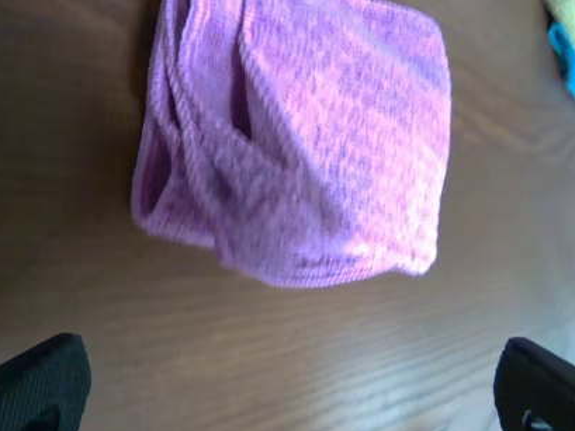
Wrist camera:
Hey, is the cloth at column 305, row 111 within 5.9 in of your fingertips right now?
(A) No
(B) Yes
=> B
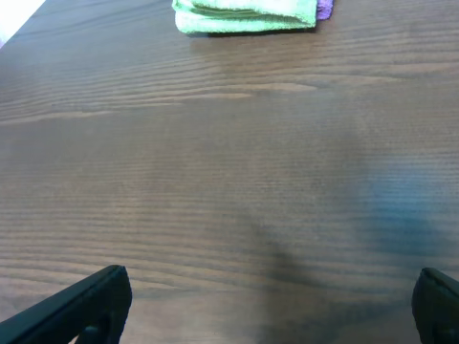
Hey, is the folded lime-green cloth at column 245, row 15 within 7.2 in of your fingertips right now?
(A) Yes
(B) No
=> B
